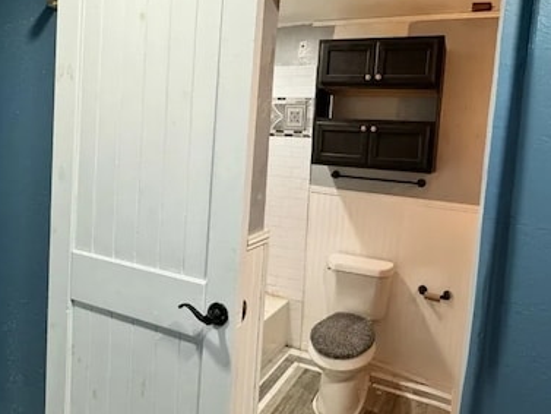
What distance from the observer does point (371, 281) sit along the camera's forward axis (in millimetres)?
2242

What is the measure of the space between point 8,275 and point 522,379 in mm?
1812

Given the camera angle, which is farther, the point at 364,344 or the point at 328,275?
the point at 328,275

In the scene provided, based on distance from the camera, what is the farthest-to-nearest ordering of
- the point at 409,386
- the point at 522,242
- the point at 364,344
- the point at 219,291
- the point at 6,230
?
the point at 409,386, the point at 364,344, the point at 6,230, the point at 219,291, the point at 522,242

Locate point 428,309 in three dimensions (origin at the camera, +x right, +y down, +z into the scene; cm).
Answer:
(97, 63, 225)

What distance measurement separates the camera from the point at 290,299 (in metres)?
2.71

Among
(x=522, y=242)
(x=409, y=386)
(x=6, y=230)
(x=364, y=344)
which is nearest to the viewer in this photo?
(x=522, y=242)

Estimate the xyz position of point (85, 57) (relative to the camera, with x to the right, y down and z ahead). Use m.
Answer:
(-0.58, -0.47, 1.18)

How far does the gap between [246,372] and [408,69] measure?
1687 mm

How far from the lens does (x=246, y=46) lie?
36.2 inches

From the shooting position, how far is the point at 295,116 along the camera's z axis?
8.30ft

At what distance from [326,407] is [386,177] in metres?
1.36

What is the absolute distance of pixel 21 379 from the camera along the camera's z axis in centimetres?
166

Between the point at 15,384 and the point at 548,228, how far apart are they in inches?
78.1

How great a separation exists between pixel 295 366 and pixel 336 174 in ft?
4.33

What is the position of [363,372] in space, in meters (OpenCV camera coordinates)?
(0.52, 0.94, 2.15)

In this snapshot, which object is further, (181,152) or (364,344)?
(364,344)

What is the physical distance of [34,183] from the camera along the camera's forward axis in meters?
1.51

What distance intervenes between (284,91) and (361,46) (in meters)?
0.69

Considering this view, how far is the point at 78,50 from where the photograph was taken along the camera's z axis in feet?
3.92

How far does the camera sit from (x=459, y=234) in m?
2.09

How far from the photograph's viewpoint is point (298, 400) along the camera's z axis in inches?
89.1

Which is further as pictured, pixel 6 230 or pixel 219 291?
pixel 6 230
